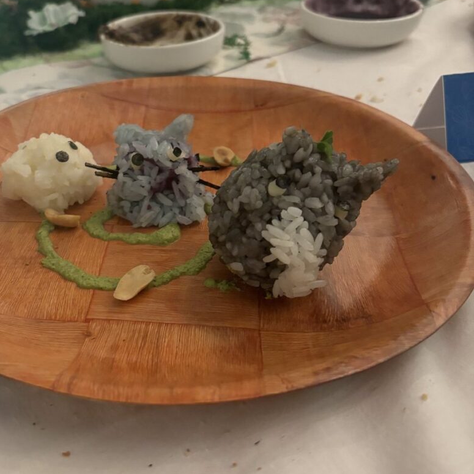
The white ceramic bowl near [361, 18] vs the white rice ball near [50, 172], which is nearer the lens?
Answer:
The white rice ball
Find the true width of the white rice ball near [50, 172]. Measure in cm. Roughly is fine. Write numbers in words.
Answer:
Four centimetres
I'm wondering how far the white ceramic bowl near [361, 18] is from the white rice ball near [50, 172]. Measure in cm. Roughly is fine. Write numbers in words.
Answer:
Thirty-three centimetres
